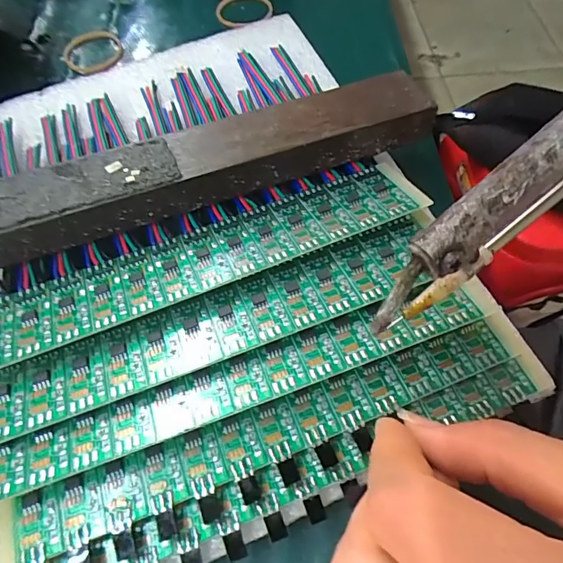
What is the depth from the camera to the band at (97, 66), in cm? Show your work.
Edge pixels: (62, 53), (123, 53)
True size across the line of sight ≈ 3.5 cm
Size in the image = 123 − 62 = 61 px
Focal length ≈ 450 px
Depth = focal length × true size / size in the image = 450 × 3.5 / 61 = 25.8 cm
